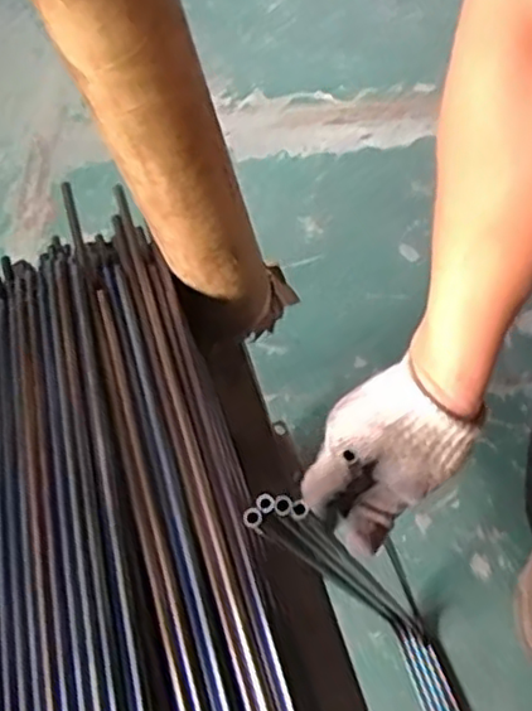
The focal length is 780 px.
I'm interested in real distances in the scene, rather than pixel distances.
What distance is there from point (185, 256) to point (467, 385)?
28.9 cm

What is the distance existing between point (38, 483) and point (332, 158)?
1101 millimetres

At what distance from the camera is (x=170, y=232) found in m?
0.654

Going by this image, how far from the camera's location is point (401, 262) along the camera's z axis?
1484 mm

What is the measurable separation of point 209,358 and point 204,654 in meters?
0.280

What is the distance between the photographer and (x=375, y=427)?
20.72 inches

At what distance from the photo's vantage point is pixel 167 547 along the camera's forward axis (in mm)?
761

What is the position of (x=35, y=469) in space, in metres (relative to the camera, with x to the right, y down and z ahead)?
(-0.211, 0.104, 0.753)

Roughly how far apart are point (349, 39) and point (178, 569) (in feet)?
4.759

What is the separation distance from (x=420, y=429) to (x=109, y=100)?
11.86 inches

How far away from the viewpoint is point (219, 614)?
0.758m

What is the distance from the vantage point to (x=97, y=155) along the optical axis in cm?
179.1

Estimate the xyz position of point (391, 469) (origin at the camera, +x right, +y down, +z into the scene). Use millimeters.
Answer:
(85, 76, 520)

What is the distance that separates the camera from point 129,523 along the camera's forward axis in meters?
0.755

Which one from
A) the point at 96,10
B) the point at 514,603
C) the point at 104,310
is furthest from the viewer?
the point at 514,603

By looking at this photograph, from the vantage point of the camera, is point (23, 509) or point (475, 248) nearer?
point (475, 248)

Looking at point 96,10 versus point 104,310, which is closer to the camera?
point 96,10

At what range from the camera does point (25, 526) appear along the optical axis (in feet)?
2.484

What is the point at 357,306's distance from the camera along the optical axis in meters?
1.448

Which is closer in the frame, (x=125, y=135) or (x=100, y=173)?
(x=125, y=135)

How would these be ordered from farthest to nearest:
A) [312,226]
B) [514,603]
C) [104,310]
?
[312,226] → [514,603] → [104,310]

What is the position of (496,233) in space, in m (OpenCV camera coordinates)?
(0.141, -0.075, 0.460)

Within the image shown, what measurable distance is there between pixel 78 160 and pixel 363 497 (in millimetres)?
1433
